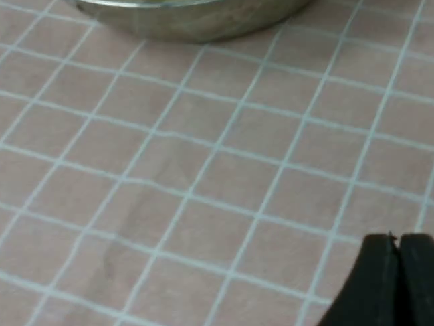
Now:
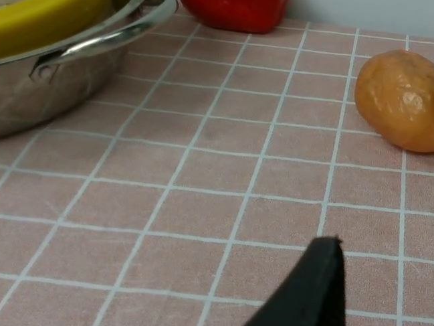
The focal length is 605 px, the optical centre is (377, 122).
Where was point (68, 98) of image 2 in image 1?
[304, 0]
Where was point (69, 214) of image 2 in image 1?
[312, 110]
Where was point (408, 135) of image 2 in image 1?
out of view
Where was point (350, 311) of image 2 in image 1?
out of view
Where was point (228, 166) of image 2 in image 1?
out of view
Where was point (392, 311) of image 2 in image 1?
out of view
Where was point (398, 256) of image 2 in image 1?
out of view
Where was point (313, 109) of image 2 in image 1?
out of view
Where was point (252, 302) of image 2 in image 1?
out of view
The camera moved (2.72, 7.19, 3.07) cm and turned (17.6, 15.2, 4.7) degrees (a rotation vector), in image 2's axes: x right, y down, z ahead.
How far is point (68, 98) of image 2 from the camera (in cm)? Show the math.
In image 1: (304, 0)
Lens distortion: small
Corrected for the turn = (304, 0) rotated by (-17.6, -15.2, -4.7) degrees = (130, 200)
Shift in y = 200 - 98 = 102 px
Pixels from centre = 200 - 122 = 78 px
Depth = (focal length * move down - pixels from centre * move ahead) / shift = (605 * 7.19 - 78 * 3.07) / 102 = (4349.95 - 239.46) / 102 = 4110.49 / 102 = 40.3 cm
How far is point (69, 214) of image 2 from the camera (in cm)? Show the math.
In image 1: (312, 110)
Lens distortion: small
Corrected for the turn = (312, 110) rotated by (-17.6, -15.2, -4.7) degrees = (140, 321)
Shift in y = 321 - 214 = 107 px
Pixels from centre = 321 - 122 = 199 px
Depth = (focal length * move down - pixels from centre * move ahead) / shift = (605 * 7.19 - 199 * 3.07) / 107 = (4349.95 - 610.93) / 107 = 3739.02 / 107 = 34.9 cm
